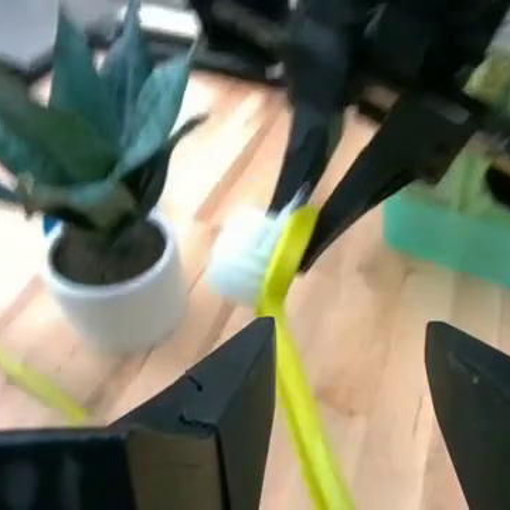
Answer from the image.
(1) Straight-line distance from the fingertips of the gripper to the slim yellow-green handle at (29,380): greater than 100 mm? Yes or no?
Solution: yes
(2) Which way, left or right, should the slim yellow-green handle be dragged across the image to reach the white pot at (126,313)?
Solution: right
